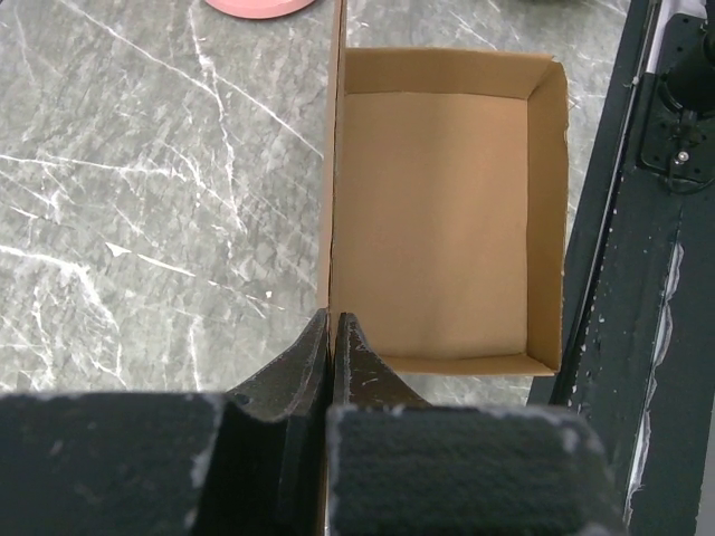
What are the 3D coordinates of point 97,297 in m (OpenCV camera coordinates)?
(-0.250, 0.026, 0.419)

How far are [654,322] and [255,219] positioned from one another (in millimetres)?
389

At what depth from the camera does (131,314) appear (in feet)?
1.36

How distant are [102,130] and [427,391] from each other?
0.43 m

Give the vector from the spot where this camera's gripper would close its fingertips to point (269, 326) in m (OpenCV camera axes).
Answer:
(-0.074, 0.034, 0.259)

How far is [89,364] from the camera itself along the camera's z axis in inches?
15.83

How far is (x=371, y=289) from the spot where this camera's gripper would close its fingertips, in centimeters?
25.5

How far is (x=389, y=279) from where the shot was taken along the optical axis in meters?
0.40

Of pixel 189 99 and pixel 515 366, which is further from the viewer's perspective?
pixel 189 99

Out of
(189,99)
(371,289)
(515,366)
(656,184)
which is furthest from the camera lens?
(189,99)

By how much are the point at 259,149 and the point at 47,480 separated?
0.46 m

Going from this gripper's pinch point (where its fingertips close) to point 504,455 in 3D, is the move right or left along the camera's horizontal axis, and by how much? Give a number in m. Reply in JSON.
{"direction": "right", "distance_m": 0.017}

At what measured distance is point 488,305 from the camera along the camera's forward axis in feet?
1.30

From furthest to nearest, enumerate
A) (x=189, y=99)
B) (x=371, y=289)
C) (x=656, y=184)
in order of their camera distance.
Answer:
(x=189, y=99) → (x=656, y=184) → (x=371, y=289)

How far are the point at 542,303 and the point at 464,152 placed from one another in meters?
0.16

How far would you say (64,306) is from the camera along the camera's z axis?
41.8 cm

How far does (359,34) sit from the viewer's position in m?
0.49

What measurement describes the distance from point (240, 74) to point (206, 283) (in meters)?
0.24

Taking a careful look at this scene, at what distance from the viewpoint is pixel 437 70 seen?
0.39 meters

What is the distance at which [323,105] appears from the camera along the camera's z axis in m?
0.47

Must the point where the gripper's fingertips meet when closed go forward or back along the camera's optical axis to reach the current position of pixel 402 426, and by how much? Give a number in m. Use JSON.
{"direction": "back", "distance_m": 0.117}

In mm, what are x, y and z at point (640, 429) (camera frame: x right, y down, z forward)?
(246, 137, 374)

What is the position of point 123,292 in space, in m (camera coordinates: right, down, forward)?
(-0.225, 0.020, 0.420)

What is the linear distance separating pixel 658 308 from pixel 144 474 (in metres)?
0.47

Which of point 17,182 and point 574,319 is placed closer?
point 574,319

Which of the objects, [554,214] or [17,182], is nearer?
[554,214]

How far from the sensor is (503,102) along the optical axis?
1.362 ft
